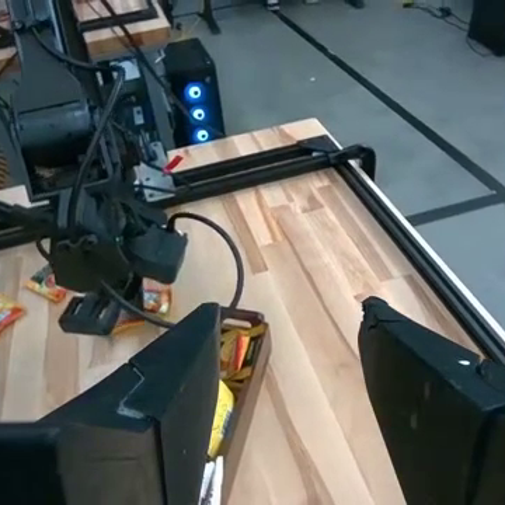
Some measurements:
> Measure the sideways offset of the brown oblong wooden box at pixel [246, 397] from the jaws. I need it in mm.
left by 19
> How far is the brown oblong wooden box from me, looking through this camera? I need it in mm. Digits only.
463
> wrist cam: the brown oblong wooden box above or below the jaws' center line, how far
I need it in mm.
down by 248
